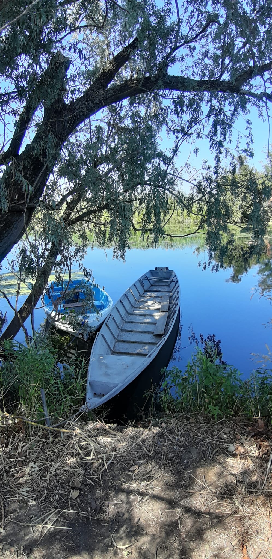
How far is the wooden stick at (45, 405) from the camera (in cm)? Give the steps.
Edge pixels: (42, 388), (48, 426)
Actual size ≈ 29.8 cm
Size in pixels = √((48 − 42)² + (426 − 388)²) = 38 px
Focal length ≈ 310 px
Depth = focal length × actual size / size in pixels = 310 × 29.8 / 38 = 243.1 cm
